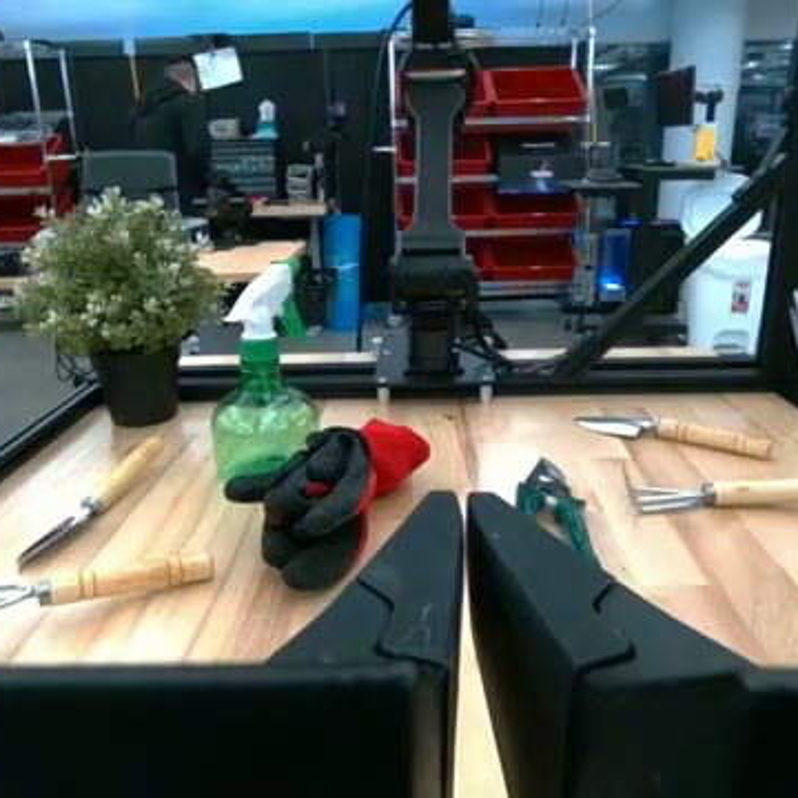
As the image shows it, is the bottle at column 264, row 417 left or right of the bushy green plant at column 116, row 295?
Right.

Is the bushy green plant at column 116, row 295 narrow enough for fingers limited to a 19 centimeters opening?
Yes.

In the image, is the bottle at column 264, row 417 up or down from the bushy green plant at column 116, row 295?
Down.

